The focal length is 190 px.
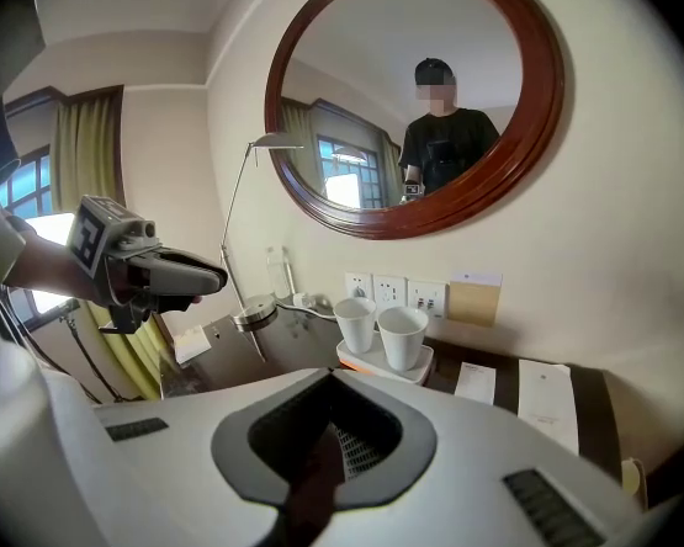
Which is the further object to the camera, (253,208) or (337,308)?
(253,208)

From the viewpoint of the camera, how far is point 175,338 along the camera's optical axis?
499 mm

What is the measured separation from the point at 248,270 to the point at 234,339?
633 mm

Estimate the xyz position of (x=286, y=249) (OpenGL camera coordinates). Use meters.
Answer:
(-0.222, 0.097, -0.720)

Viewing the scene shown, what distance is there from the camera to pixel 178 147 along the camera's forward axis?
77.4cm

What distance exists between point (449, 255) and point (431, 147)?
212mm

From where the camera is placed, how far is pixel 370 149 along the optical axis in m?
0.372

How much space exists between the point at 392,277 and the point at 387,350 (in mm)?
195

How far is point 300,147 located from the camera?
35.5 cm

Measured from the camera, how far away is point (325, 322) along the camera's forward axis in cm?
56.3

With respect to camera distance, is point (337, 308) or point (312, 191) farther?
point (312, 191)

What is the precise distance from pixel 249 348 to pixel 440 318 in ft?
1.668

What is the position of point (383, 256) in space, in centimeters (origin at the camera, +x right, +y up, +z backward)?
(10.3, 4.1, -45.2)

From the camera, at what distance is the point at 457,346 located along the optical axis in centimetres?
37.2

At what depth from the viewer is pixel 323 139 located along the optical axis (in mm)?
438

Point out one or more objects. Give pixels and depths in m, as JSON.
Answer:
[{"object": "wall sockets", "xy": [391, 291], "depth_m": 0.462}]

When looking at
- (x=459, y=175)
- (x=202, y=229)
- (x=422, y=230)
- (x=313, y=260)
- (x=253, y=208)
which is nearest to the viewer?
(x=459, y=175)

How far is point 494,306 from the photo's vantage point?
0.314 m
